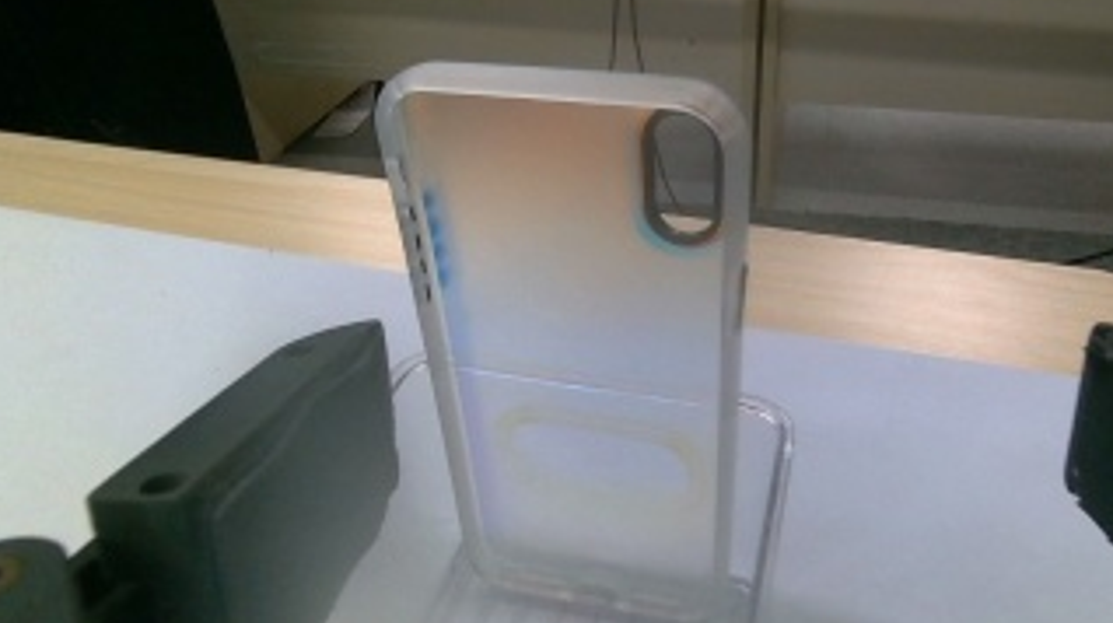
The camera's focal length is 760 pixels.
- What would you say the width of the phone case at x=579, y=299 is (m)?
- Something like 0.074 m.
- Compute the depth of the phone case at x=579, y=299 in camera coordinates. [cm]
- It's 16.7 cm away.
